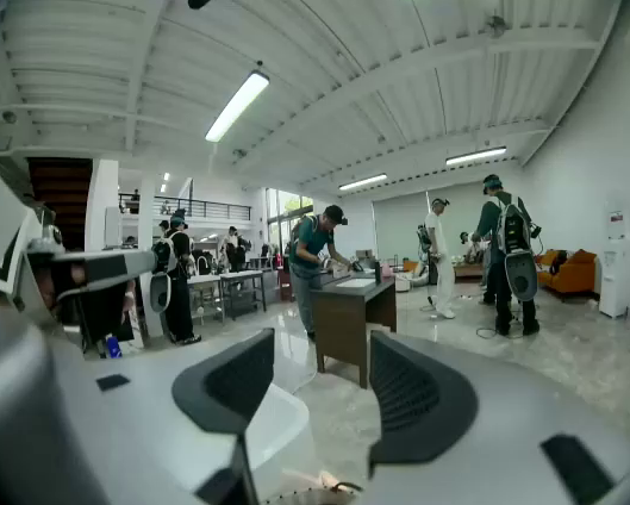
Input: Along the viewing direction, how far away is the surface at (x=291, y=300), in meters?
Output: 4.15 metres
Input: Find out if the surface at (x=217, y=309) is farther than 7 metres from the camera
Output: no
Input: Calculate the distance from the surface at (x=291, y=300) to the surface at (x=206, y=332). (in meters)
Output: 2.05 metres
